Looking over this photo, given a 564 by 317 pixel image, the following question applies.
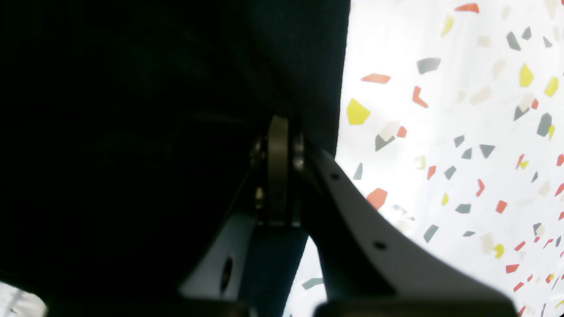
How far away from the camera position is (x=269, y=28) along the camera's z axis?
0.293ft

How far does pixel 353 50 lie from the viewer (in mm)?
102

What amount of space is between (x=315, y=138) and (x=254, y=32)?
0.158ft

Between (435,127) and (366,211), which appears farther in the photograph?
(435,127)

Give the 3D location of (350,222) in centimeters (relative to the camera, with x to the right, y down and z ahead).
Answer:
(1.8, 1.7, 6.3)

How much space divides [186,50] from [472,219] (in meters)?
0.179

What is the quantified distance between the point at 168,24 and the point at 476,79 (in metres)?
0.140

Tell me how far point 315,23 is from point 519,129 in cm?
13.0

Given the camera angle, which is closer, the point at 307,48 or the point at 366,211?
the point at 366,211

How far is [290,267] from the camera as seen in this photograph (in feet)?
0.384

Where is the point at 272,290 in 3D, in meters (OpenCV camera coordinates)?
(-0.005, 0.065, 0.120)

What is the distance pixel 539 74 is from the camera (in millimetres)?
123

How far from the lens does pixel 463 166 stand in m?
0.133

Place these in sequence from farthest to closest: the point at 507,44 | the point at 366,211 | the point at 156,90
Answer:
the point at 507,44, the point at 156,90, the point at 366,211

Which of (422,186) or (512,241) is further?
(512,241)

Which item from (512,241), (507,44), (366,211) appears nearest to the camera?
(366,211)

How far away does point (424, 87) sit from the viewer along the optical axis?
11.4 cm

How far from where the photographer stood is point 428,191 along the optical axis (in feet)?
0.440

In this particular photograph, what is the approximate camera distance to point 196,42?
88 millimetres

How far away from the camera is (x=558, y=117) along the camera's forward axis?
0.134 metres

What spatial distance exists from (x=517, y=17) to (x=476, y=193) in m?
0.092

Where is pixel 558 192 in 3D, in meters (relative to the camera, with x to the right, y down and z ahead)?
(0.180, 0.022, 0.154)

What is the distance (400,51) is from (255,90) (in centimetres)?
6.7
